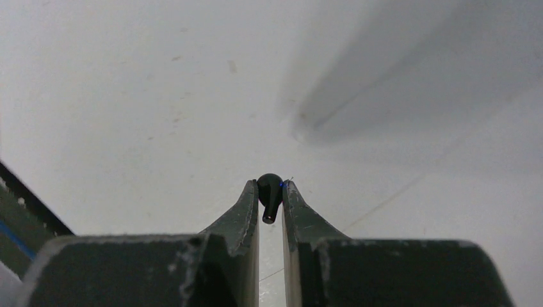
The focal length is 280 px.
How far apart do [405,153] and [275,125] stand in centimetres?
7.4

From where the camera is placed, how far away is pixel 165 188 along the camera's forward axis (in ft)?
0.691

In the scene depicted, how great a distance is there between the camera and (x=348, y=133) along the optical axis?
0.503ft

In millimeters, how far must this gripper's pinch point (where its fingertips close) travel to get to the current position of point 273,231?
58

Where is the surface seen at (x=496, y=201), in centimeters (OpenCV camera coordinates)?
(11.6, 2.4, 14.2)

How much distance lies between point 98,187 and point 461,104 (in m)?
0.267

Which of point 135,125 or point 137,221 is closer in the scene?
point 135,125

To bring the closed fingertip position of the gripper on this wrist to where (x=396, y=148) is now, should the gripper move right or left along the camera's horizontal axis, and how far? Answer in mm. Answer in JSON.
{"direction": "right", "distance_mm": 67}

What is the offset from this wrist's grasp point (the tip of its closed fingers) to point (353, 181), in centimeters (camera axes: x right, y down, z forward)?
(4.8, -0.1, 1.3)

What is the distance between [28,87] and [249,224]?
0.789 ft

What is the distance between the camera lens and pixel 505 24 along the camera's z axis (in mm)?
116

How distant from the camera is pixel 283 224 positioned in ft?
0.598

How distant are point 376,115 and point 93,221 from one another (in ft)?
0.857

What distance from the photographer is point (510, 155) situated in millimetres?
133

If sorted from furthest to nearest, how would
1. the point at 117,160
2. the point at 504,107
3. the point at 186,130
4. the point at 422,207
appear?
the point at 117,160
the point at 186,130
the point at 422,207
the point at 504,107

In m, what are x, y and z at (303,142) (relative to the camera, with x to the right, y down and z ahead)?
(0.017, -0.007, 0.163)

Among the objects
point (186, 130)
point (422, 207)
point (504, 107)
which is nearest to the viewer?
point (504, 107)

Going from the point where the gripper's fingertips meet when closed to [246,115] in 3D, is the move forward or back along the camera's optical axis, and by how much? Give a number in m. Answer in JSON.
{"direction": "forward", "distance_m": 0.019}

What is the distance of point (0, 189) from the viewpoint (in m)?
0.278

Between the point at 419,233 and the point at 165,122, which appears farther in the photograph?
the point at 165,122

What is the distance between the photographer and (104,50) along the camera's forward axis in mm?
183

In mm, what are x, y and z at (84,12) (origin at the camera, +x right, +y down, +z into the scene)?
(-123, -93, 177)

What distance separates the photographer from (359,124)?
5.89 inches

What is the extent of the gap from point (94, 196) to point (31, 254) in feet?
0.487

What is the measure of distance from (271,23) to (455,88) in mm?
97

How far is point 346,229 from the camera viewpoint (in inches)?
6.89

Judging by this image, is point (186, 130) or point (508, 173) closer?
point (508, 173)
